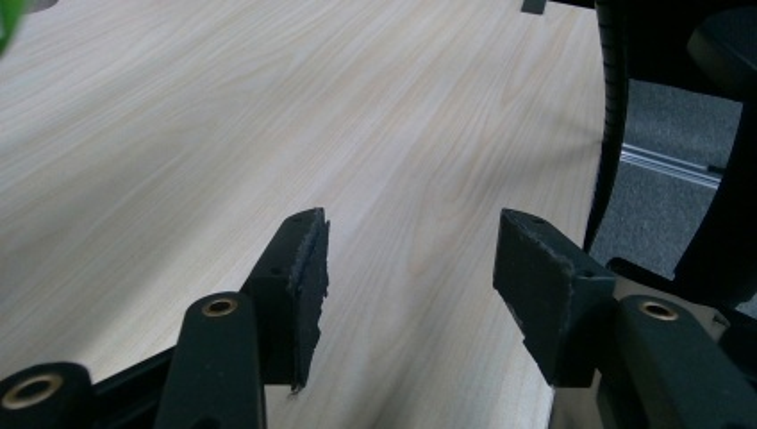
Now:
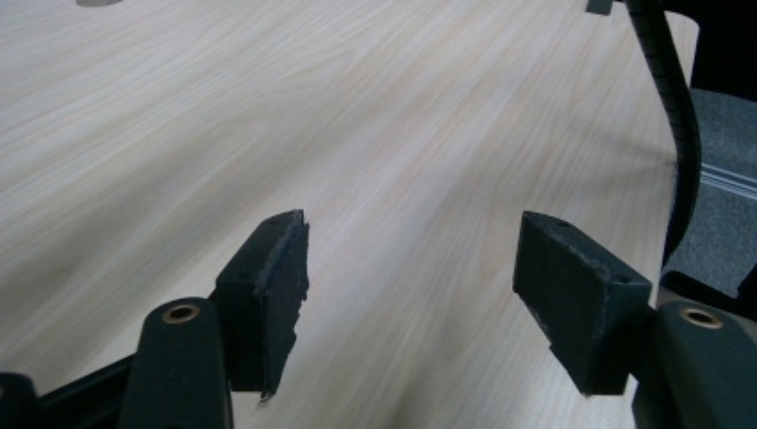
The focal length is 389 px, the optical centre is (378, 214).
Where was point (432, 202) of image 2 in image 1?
[365, 204]
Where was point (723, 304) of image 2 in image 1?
[662, 285]
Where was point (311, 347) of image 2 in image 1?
hidden
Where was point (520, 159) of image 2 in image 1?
[453, 157]
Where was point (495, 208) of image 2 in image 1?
[427, 206]
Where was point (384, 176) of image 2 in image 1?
[318, 180]
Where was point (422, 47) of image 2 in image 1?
[360, 50]
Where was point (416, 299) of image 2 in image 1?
[346, 302]
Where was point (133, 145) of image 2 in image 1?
[54, 161]
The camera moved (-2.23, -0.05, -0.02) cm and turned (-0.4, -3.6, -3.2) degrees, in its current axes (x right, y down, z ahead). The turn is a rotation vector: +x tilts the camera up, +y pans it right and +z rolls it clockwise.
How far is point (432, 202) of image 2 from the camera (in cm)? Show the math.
Same point in image 1: (365, 204)
Lens distortion: small
Without the rotation = (365, 204) rotated by (0.4, 3.6, 3.2) degrees = (390, 201)
Disparity in x = 390 − 432 = -42 px
Pixels from centre = 390 − 378 = 12 px
Depth = (focal length × move right − pixels from centre × move ahead) ÷ disparity = (389 × (-2.23) − 12 × (-0.02)) ÷ (-42) = (-867.47 − (-0.24)) ÷ (-42) = -867.23 ÷ (-42) = 20.6 cm
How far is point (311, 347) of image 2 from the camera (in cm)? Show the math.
Same point in image 1: hidden, so can't triangulate
Estimated depth ≈ 15.9 cm
